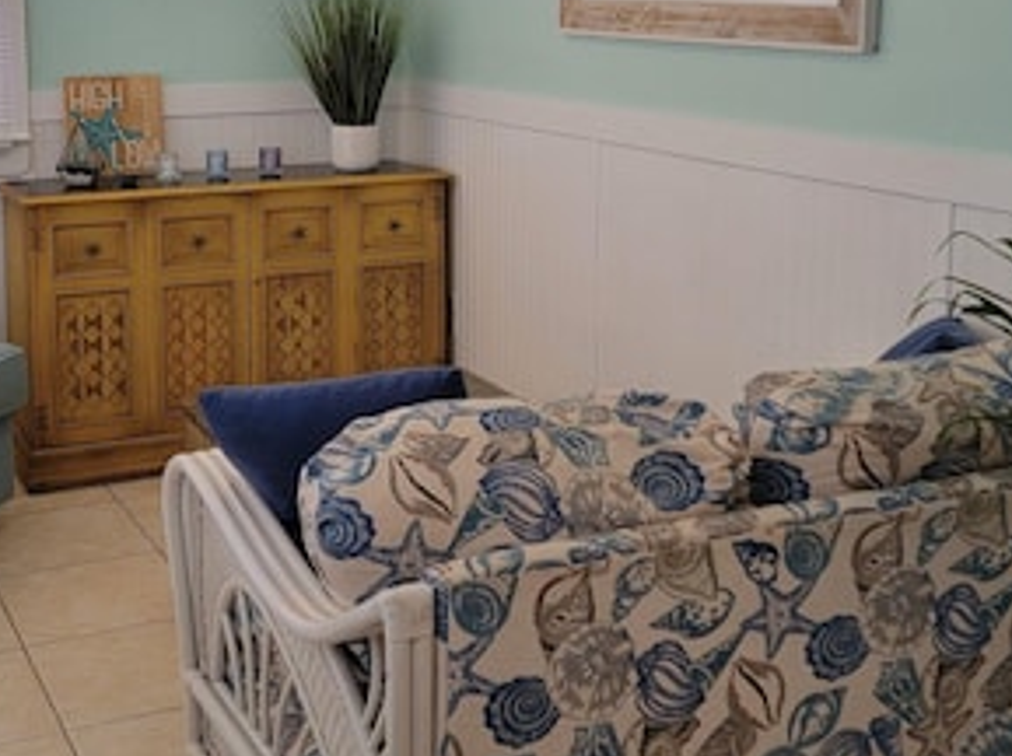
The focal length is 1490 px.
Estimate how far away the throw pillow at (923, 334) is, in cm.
253.7
